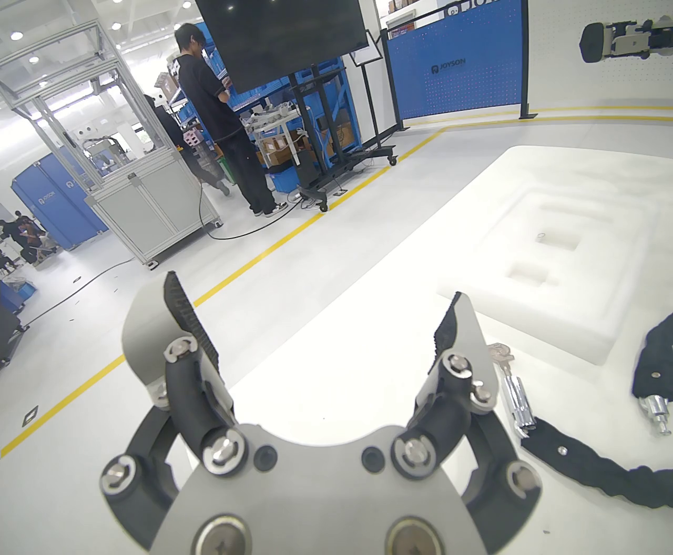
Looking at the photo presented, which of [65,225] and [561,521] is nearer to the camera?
[561,521]

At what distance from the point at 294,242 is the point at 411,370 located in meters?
1.766

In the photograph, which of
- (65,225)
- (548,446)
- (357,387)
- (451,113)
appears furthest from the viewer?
(65,225)

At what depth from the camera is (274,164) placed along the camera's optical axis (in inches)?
116.19

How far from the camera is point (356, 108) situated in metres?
2.985

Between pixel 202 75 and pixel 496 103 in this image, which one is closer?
pixel 202 75

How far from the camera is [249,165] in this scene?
2.360m

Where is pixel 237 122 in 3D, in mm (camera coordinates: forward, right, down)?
(2159, -741, -1397)

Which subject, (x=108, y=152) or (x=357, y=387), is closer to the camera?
(x=357, y=387)

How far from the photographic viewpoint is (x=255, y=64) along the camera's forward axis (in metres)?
1.736

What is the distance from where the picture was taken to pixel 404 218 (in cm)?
170.5

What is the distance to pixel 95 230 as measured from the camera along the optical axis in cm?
459.5

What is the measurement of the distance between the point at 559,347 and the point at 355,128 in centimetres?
335.6

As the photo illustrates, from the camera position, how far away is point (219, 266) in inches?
82.65

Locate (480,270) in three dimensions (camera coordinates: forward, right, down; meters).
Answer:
(0.345, 0.222, -0.016)

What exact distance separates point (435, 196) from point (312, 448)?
2022mm

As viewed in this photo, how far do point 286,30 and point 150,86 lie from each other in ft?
11.700

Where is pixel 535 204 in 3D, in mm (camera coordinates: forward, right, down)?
(413, 366, -132)

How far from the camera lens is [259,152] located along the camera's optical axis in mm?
3372

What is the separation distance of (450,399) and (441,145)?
3061 mm

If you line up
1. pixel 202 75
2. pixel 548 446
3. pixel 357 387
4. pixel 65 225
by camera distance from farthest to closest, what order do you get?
pixel 65 225 → pixel 202 75 → pixel 357 387 → pixel 548 446

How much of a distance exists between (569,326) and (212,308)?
1714mm

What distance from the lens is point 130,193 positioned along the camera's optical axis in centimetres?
228.3
